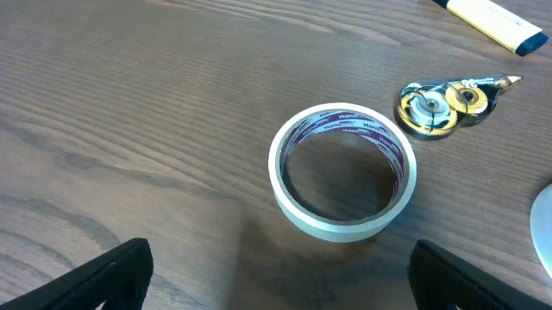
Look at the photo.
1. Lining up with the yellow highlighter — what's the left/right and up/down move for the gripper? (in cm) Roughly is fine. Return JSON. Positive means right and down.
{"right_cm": 19, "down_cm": -6}
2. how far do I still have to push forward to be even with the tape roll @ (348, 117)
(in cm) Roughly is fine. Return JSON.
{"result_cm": 12}
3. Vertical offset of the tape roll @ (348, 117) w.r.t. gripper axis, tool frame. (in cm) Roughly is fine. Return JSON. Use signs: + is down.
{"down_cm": -1}
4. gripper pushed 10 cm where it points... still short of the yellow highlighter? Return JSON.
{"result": true}
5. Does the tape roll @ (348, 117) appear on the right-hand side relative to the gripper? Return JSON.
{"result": true}
